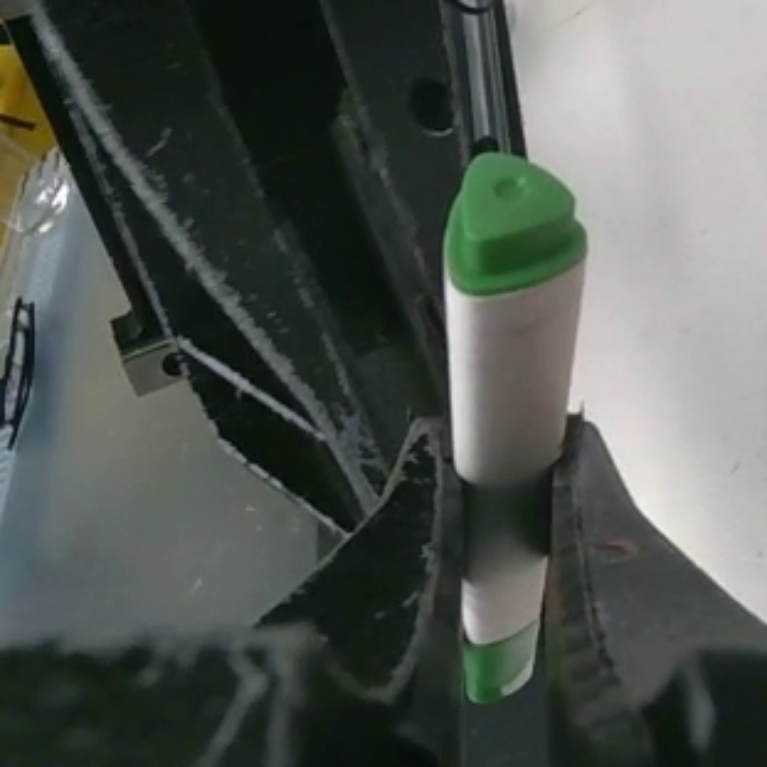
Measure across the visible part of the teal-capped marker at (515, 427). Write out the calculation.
Real size ~ 1.2 cm
Edge pixels: (452, 427), (563, 427)
Size in the image = 563 - 452 = 111 px
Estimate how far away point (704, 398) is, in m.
0.422
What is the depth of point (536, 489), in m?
0.117
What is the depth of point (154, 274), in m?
0.188
